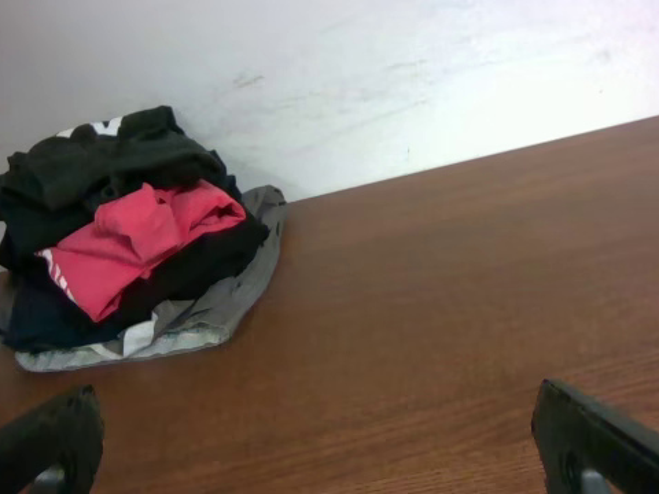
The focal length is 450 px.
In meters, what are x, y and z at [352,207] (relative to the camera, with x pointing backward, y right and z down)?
(-0.571, 0.028, -0.050)

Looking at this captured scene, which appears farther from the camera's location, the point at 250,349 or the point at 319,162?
the point at 319,162

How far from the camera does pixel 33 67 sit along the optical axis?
1.708ft

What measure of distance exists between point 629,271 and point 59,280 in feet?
1.564

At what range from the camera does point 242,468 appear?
28.1 centimetres

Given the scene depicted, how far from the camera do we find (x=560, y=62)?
1.876ft

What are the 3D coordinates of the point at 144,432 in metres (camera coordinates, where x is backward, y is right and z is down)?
(-0.323, -0.136, 0.137)

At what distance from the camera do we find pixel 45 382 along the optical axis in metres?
0.397

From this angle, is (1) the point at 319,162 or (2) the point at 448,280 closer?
(2) the point at 448,280

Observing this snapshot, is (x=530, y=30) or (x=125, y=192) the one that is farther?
(x=530, y=30)

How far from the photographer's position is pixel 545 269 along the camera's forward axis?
1.269 feet

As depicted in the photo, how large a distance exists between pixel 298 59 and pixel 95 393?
1.388 feet

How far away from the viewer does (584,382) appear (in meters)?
0.284

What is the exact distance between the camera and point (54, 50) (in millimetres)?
514

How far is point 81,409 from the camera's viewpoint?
86 millimetres

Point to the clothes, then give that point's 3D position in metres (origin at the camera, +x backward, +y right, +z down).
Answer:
[100, 155], at (-0.379, -0.197, -0.079)

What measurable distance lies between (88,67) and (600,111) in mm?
663

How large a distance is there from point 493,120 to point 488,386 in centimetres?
41.8
